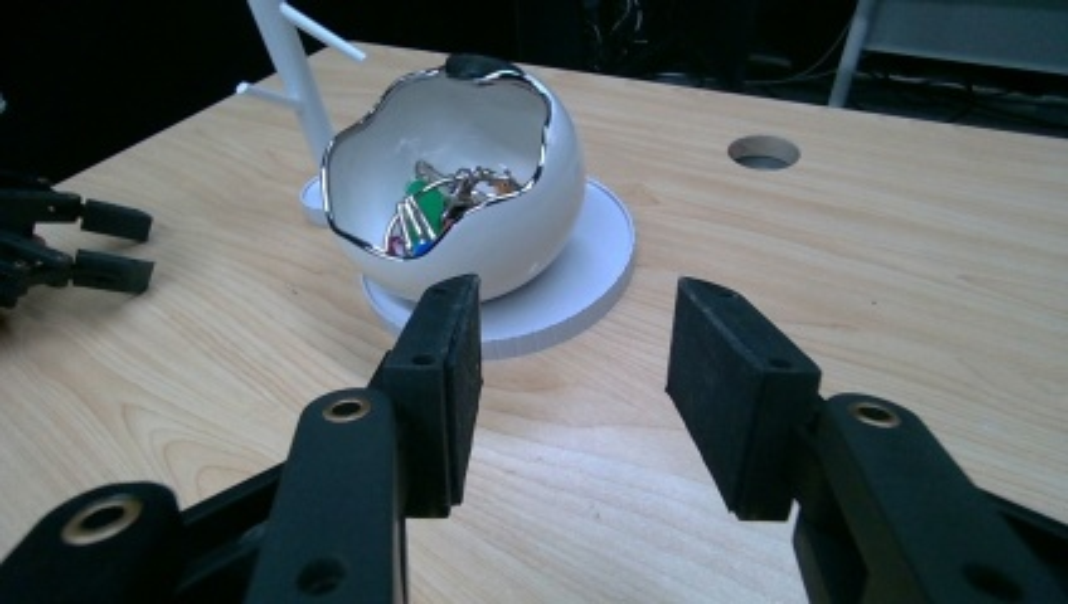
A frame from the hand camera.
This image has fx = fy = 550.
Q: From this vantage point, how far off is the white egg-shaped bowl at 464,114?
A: about 32.5 cm
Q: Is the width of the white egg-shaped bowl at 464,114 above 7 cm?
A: yes
